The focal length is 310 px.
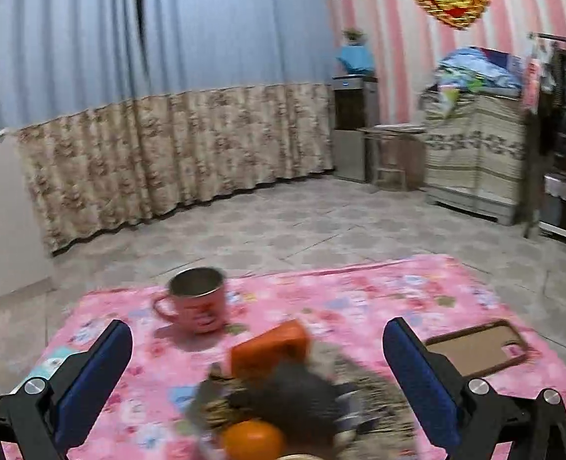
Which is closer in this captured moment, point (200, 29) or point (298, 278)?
point (298, 278)

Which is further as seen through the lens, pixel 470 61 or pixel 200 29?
pixel 200 29

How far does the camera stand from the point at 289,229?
1925mm

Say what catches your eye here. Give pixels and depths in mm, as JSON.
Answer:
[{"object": "pink flowered tablecloth", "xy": [126, 456], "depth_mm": 205}, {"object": "pink mug", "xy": [196, 300], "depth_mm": 352}, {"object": "printed paper", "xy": [384, 437], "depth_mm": 198}, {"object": "orange fruit", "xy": [252, 437], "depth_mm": 205}, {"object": "orange box", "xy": [270, 347], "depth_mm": 280}]

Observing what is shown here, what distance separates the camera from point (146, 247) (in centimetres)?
181.2

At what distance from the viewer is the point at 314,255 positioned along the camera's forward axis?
158.6cm

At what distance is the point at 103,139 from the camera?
72.32 inches

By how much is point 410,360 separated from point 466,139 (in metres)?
2.187

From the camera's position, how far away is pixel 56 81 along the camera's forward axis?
1.489 meters

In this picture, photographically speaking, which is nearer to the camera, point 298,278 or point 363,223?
point 298,278

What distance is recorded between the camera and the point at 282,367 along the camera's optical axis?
0.240 meters

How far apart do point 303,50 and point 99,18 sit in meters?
1.874

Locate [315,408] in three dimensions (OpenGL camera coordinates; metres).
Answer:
(0.028, -0.141, -0.215)

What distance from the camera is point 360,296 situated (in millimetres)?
442

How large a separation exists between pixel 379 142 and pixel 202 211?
5.486 ft

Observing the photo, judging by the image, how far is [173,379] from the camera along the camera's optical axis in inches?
12.19

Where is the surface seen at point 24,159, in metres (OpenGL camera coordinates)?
(-1.686, 0.483, -1.451)

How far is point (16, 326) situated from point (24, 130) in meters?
1.275
